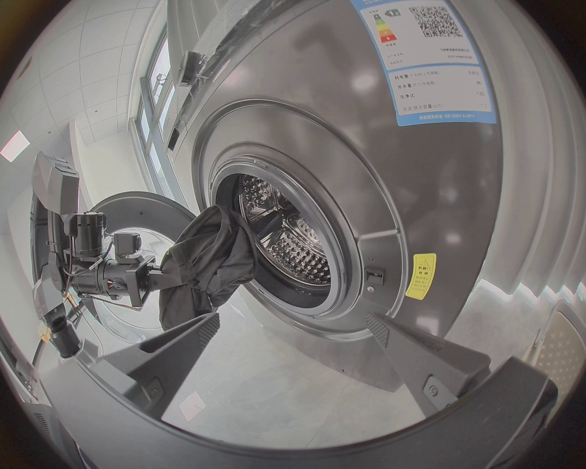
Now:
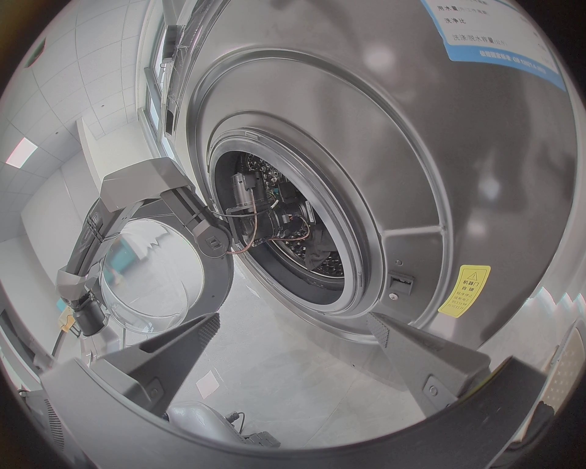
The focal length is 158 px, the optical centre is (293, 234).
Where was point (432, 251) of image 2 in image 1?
[393, 248]
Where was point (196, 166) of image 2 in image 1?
[196, 182]
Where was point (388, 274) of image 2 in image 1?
[364, 269]
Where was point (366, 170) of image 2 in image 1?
[343, 192]
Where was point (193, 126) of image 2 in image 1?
[199, 148]
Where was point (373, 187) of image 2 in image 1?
[348, 204]
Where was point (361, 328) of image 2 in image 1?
[348, 328]
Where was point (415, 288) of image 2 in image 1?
[386, 279]
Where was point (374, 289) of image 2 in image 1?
[356, 285]
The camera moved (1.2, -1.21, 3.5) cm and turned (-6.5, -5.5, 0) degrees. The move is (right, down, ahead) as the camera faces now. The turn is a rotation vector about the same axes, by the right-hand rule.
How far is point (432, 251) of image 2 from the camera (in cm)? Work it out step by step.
In image 1: (393, 248)
Lens distortion: too large to triangulate
Depth by eye ~ 7.5 cm
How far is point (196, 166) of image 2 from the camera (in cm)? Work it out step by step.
In image 1: (196, 182)
Lens distortion: too large to triangulate
Depth by eye ~ 28.1 cm
